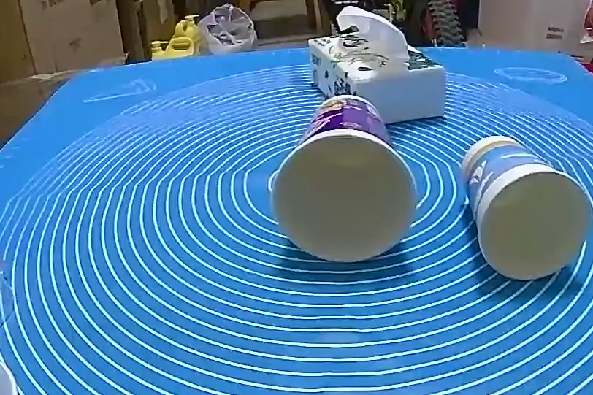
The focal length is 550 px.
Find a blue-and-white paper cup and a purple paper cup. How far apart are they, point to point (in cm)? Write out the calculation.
Blue-and-white paper cup: pixel (522, 207), depth ≈ 27.7 cm
Purple paper cup: pixel (345, 181), depth ≈ 29.2 cm
Offset in the image plane ≈ 9.6 cm
Depth offset = 29.2 - 27.7 = 1.5 cm
Distance = sqrt(offset in the image plane^2 + depth offset^2) = sqrt(9.6^2 + 1.5^2) = 9.7 cm
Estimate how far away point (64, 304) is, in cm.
30.7
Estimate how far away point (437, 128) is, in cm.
45.9
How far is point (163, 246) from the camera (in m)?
0.346
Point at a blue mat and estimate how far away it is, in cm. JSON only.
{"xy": [235, 385], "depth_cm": 25.7}
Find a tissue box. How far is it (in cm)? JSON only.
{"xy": [375, 74], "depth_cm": 43.3}
